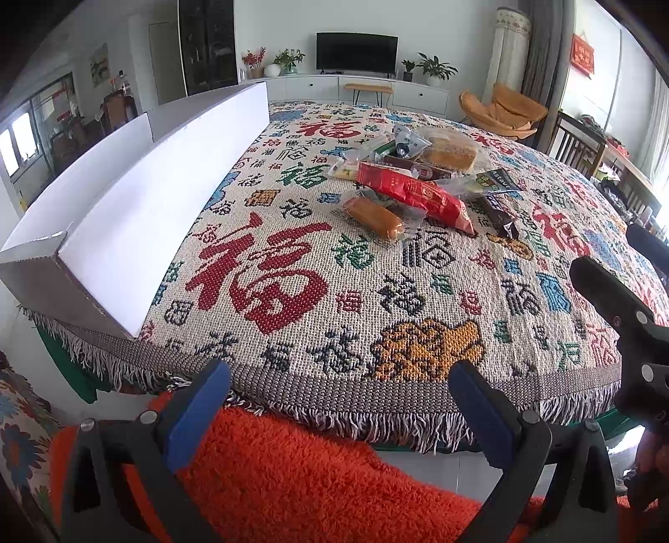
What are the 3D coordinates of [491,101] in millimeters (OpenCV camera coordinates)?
(1520, -1850, 1709)

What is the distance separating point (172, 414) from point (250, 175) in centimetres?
31.2

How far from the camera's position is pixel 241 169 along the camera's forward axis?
0.316 metres

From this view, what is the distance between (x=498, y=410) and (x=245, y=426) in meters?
0.126

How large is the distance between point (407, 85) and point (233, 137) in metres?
2.730

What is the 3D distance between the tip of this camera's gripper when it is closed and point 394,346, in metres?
0.051

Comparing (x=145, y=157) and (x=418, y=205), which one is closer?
(x=145, y=157)

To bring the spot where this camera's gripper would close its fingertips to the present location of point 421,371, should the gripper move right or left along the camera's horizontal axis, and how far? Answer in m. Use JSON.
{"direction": "right", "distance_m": 0.054}

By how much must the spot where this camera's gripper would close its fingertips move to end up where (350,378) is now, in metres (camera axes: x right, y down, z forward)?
(0.007, 0.021, 0.020)

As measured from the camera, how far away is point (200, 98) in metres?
0.357

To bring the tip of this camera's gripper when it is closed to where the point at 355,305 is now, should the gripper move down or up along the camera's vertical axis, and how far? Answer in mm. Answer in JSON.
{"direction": "up", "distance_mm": 22}

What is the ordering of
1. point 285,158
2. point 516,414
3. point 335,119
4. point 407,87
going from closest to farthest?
point 516,414
point 285,158
point 335,119
point 407,87

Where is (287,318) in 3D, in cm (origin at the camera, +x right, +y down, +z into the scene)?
(-3.6, 2.2, 17.6)

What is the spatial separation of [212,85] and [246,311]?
3.547 meters

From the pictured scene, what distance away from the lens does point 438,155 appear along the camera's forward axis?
0.315m

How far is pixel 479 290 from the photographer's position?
0.639ft

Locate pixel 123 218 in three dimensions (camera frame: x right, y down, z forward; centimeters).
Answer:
(-15.4, -5.0, 13.2)

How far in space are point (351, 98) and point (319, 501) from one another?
3021 mm

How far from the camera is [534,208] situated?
0.299 m

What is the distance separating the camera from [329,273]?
202 mm

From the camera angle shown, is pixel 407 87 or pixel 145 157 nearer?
pixel 145 157

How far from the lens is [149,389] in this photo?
0.141 m

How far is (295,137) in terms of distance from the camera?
1.283 ft

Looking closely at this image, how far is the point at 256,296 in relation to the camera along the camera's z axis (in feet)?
0.610

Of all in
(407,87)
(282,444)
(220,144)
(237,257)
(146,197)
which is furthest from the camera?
(407,87)

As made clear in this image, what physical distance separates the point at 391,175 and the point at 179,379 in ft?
0.778

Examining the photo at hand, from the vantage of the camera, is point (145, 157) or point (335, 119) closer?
point (145, 157)
